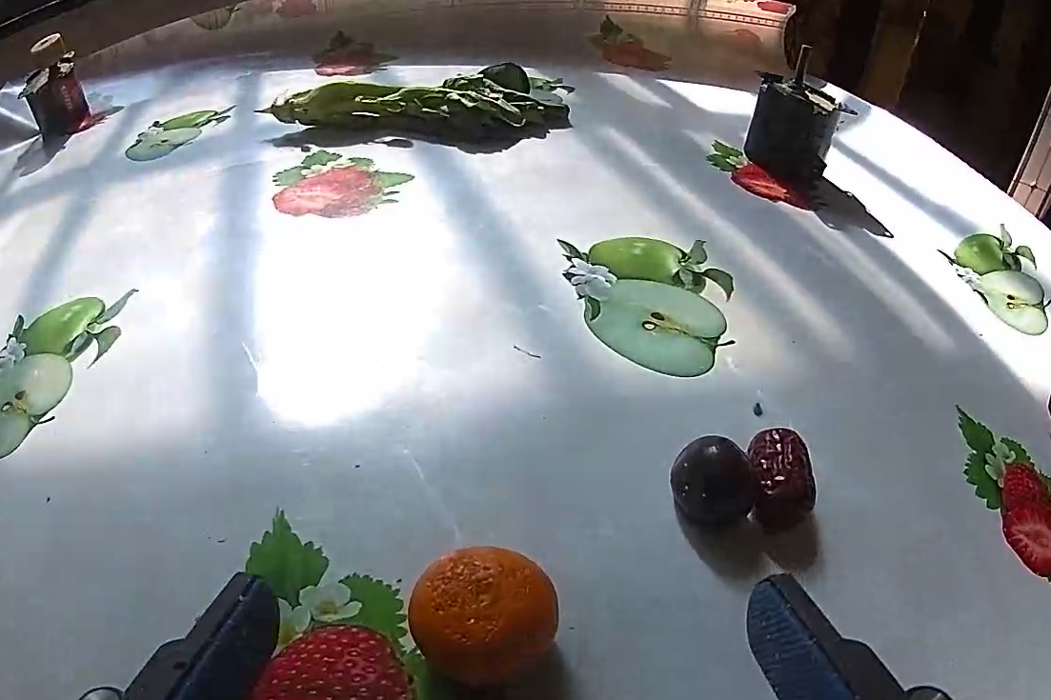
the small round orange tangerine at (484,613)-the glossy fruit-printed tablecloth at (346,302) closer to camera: small round orange tangerine
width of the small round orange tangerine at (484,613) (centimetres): 3.3
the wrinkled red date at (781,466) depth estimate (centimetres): 15.7
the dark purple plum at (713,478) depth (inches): 6.0
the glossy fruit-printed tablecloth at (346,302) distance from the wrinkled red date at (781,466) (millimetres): 165
